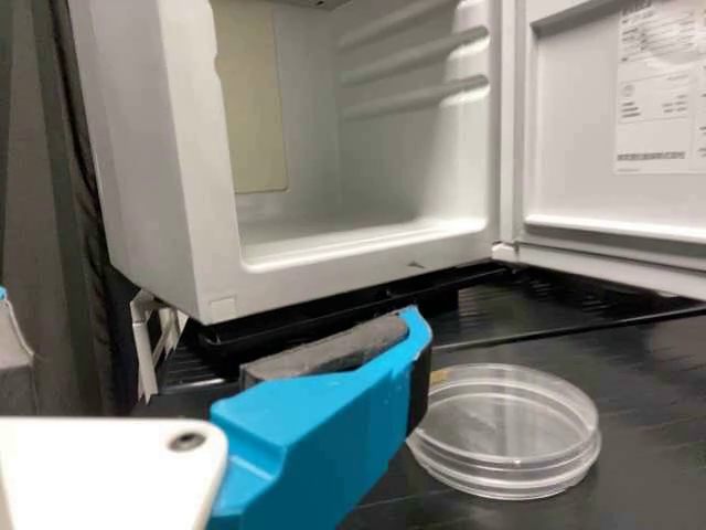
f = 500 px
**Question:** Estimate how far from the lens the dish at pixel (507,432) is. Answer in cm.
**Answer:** I'd say 25.3 centimeters.

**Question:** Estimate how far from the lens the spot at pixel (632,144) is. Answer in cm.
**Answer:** I'd say 35.8 centimeters.

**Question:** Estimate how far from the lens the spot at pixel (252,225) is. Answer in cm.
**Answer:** I'd say 61.2 centimeters.

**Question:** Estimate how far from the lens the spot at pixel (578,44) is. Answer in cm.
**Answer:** I'd say 38.8 centimeters.

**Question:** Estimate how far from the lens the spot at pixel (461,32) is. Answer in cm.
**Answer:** I'd say 49.9 centimeters.

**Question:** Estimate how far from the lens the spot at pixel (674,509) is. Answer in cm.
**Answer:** I'd say 19.6 centimeters.

